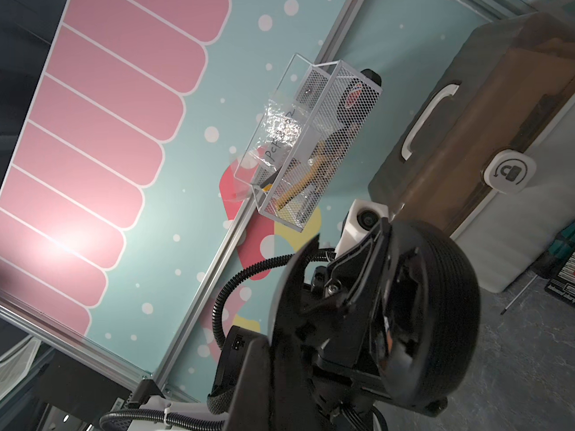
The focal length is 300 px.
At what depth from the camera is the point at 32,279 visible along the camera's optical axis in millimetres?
689

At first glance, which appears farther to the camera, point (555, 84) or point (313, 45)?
point (313, 45)

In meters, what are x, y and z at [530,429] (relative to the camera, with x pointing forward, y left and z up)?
(0.383, -0.283, -0.232)

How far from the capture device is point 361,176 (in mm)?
624

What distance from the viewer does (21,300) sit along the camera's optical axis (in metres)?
0.701

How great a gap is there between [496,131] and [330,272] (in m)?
0.326

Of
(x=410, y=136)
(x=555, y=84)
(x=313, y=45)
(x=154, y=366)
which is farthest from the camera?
(x=154, y=366)

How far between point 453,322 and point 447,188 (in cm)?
38.2

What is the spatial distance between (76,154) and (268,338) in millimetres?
711

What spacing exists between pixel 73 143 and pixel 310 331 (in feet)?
2.218

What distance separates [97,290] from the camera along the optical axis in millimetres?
693

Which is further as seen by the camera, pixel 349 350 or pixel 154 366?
pixel 154 366

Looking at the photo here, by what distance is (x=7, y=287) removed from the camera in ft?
2.280

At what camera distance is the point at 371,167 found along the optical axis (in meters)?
0.619

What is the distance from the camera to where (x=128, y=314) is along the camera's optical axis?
70.5 cm

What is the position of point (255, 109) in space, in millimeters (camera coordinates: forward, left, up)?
(595, 67, 204)

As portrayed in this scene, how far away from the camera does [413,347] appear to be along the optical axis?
0.105 meters
